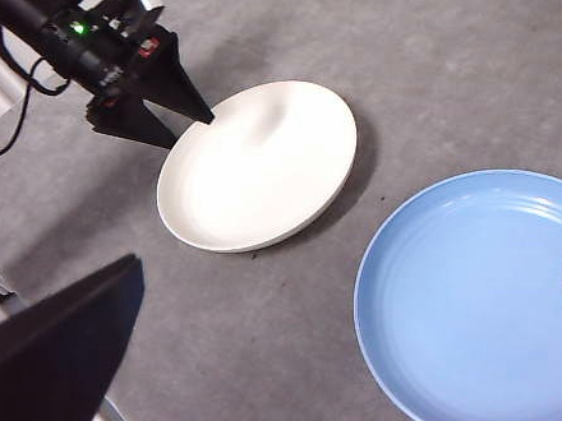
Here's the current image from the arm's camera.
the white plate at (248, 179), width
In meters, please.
0.197
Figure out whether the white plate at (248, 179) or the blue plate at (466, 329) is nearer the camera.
blue plate
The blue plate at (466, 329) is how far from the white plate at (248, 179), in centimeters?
25.4
